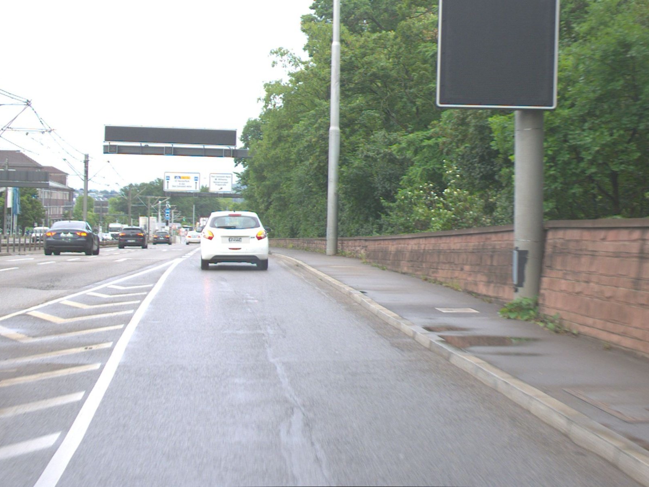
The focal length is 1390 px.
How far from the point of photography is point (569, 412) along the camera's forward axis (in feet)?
31.9

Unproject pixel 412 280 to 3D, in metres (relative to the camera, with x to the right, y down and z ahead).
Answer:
(1.68, 0.70, 26.65)

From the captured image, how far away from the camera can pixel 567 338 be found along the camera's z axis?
604 inches

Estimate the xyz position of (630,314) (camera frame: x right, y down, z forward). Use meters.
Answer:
(3.05, 0.70, 13.78)

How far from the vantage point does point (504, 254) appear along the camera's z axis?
20.7 metres

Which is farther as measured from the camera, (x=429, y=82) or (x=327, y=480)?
(x=429, y=82)

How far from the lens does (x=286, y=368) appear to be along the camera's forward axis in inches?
522

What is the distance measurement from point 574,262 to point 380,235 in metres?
23.7

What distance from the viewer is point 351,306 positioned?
20.9m

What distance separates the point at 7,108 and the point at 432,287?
1998 inches

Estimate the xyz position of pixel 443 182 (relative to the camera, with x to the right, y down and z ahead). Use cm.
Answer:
(305, -155, 3561)

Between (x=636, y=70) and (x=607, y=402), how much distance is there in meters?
14.2

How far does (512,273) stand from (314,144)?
122ft

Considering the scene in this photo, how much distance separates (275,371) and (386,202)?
34.2m

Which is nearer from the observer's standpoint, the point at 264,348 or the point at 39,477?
the point at 39,477

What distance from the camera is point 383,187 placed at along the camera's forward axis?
4675 centimetres

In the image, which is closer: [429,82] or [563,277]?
[563,277]

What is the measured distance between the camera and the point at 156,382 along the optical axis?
40.1 feet

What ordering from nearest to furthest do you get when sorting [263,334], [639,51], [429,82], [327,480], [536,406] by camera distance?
[327,480] → [536,406] → [263,334] → [639,51] → [429,82]

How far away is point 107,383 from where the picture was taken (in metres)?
12.1

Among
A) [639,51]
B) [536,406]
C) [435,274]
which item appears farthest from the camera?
[435,274]

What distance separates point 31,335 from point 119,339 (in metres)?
1.35

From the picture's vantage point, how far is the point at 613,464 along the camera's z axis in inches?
327
